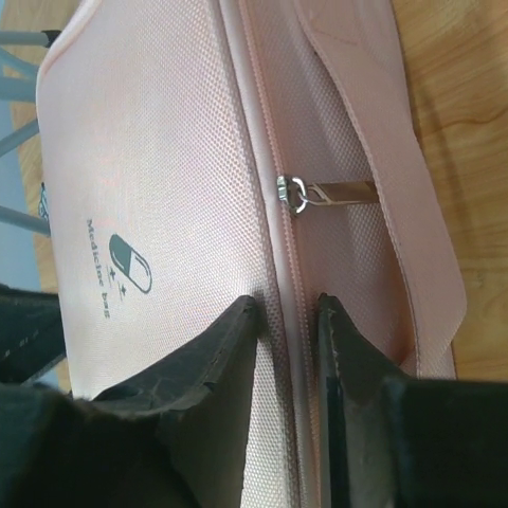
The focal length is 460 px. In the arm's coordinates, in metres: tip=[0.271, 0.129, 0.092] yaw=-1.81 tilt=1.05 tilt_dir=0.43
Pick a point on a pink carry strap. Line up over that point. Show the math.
Pink carry strap: pixel (336, 21)
Where the gripper would land: (419, 274)
Error right in the image ~ -0.004 m
Error up in the image ~ 0.097 m
Image right, in the arm's axes = (cos(yaw), sin(yaw)) = (cos(-1.81), sin(-1.81)) = (-0.237, -0.972)
Image up, in the arm's axes = (-sin(yaw), cos(yaw)) = (0.972, -0.237)
Move = error right * image right + error up * image up = -0.004 * (-0.237, -0.972) + 0.097 * (0.972, -0.237) = (0.095, -0.019) m
New position = tip + move = (0.271, 0.129) + (0.095, -0.019) = (0.366, 0.110) m
Length of the move = sqrt(0.095**2 + (-0.019)**2) = 0.097 m
Already lined up (within 0.02 m)? 0.097 >= 0.02, so no
